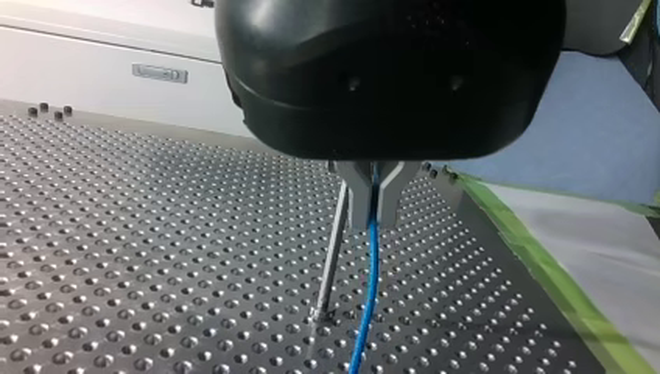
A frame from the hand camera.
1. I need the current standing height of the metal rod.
about 8.9 centimeters
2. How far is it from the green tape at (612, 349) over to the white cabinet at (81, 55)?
about 109.2 centimeters
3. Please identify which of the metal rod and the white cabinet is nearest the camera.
the metal rod
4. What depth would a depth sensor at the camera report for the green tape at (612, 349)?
about 34.8 centimeters
